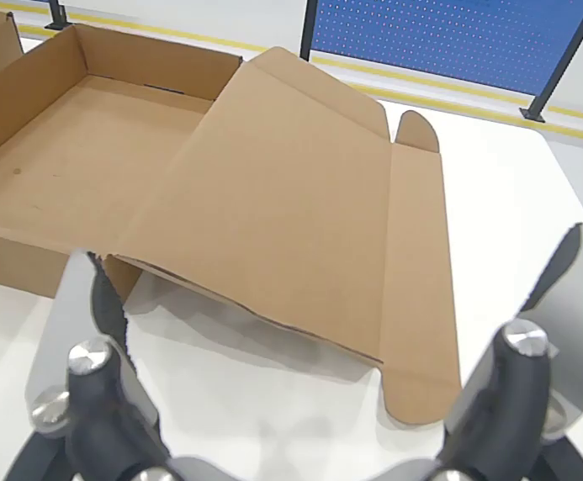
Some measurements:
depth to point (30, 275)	29 cm.
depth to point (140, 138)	45 cm.
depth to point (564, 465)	7 cm.
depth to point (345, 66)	242 cm.
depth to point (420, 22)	217 cm.
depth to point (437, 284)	36 cm.
